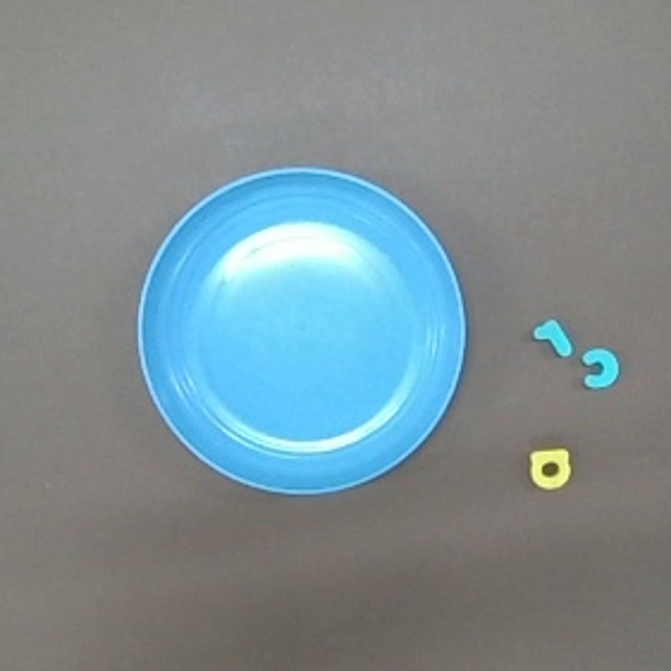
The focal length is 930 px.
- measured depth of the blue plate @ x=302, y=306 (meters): 0.572
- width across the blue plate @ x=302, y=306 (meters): 0.196
